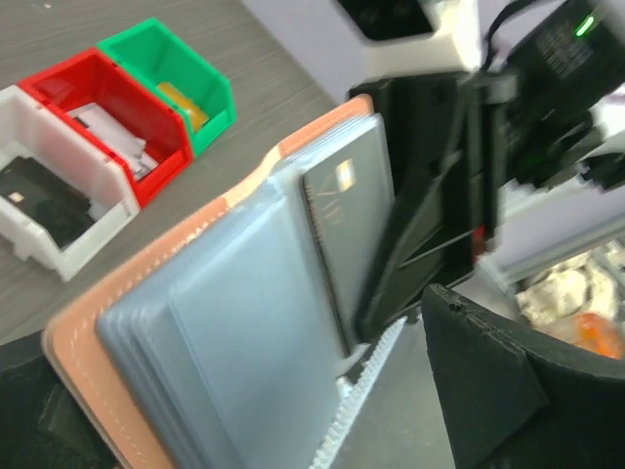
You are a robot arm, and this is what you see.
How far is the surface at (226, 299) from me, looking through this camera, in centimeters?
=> The camera is 11.1 centimeters from the surface at (226, 299).
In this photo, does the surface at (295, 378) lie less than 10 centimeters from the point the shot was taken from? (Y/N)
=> N
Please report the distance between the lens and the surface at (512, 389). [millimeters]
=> Depth: 86 millimeters.
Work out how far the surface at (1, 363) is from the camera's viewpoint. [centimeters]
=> 7.2 centimeters.
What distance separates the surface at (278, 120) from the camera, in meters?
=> The surface at (278, 120) sits about 0.769 meters away.
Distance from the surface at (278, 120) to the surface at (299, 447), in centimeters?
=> It's about 68.3 centimeters.
